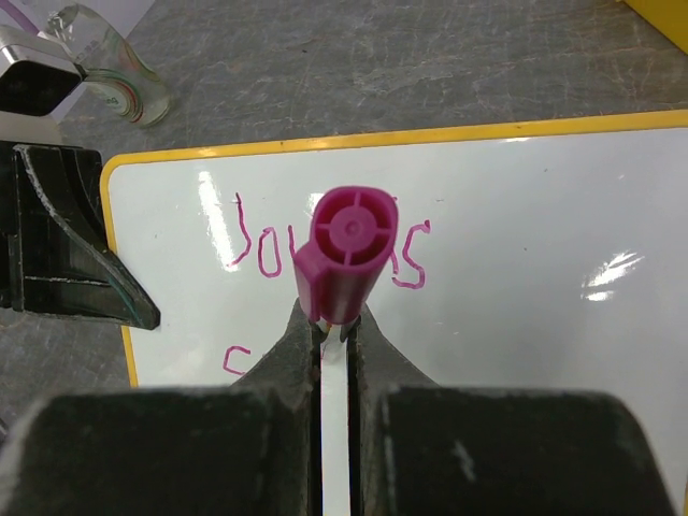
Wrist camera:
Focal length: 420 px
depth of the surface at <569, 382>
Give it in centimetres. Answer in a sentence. The scene depth at the surface at <569, 382> is 17 cm.
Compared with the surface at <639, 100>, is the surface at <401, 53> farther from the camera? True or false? True
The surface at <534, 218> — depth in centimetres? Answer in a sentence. Along the camera's viewing axis, the surface at <534, 218> is 16 cm out.
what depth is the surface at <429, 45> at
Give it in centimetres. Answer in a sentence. The camera sees the surface at <429, 45> at a depth of 40 cm.
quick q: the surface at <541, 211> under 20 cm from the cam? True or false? True
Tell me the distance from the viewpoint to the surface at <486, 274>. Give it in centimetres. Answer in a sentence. The surface at <486, 274> is at a depth of 18 cm.
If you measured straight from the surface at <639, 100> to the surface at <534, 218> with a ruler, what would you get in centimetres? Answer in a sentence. The Euclidean distance from the surface at <639, 100> to the surface at <534, 218> measures 22 cm.
